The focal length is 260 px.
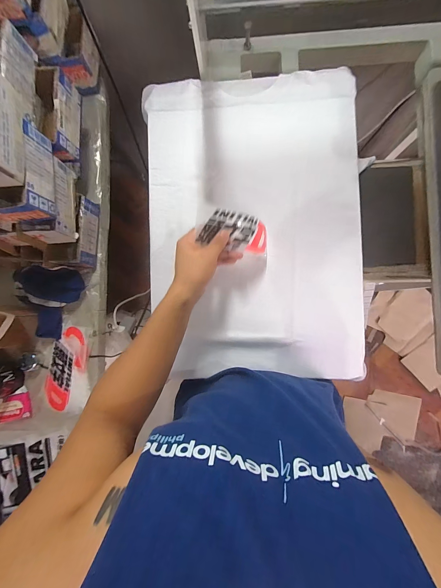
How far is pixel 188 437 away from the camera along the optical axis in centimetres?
25.4

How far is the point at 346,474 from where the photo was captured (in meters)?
0.216

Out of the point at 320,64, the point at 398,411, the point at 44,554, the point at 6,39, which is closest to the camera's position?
the point at 44,554

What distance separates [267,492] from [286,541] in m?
0.036

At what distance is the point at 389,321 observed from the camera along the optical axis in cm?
137.4

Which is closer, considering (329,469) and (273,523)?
(273,523)

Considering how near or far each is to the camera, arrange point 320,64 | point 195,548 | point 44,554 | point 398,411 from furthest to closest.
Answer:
point 398,411 > point 320,64 > point 44,554 > point 195,548

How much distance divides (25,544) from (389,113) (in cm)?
143.1

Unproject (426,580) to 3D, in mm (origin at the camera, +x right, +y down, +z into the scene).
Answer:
(119, 165, 152)

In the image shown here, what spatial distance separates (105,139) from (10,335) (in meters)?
0.573

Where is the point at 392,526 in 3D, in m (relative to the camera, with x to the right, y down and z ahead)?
(0.116, 0.157, 0.178)

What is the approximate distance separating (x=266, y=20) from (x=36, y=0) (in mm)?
496

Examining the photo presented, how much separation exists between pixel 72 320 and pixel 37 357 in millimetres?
135

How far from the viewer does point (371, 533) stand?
173 mm

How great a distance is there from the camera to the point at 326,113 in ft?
1.697

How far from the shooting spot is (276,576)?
0.155 meters

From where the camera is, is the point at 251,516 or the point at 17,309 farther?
the point at 17,309

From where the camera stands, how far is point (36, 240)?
57.1cm

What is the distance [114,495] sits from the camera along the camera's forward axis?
0.675 feet

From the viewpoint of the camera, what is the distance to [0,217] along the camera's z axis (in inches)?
18.77

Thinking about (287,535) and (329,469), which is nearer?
(287,535)

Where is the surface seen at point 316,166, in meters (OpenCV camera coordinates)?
(0.185, -0.247, 0.510)

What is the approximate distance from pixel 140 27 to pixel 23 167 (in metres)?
0.545
